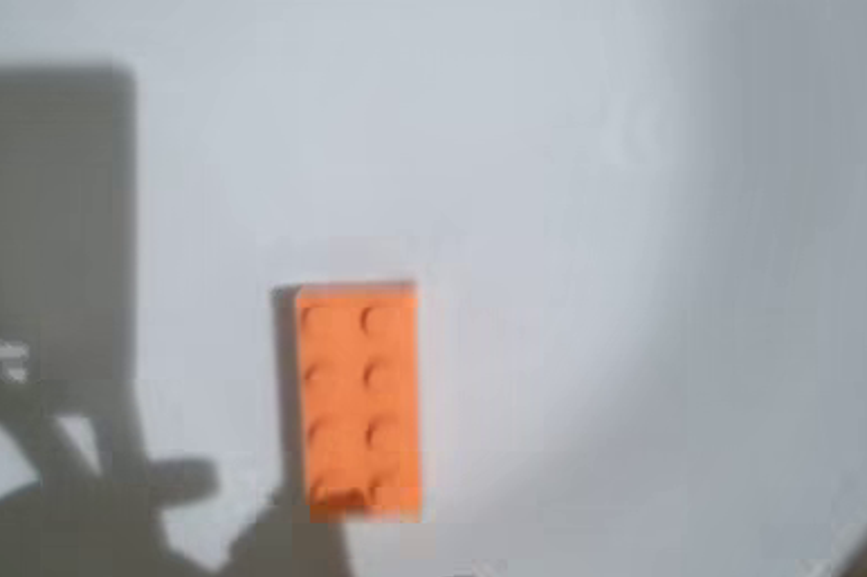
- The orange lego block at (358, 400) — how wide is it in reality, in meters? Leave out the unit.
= 0.02
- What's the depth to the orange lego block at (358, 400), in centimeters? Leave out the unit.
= 12
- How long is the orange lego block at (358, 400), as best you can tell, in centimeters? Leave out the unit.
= 4
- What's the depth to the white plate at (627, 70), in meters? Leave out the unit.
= 0.12
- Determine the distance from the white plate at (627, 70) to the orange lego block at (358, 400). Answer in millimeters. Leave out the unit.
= 66
